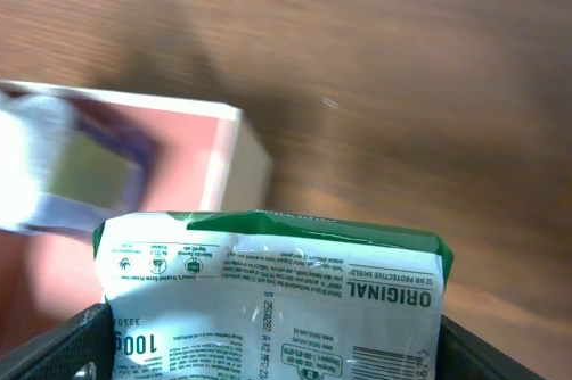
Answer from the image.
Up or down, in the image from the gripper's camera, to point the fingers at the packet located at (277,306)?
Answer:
up
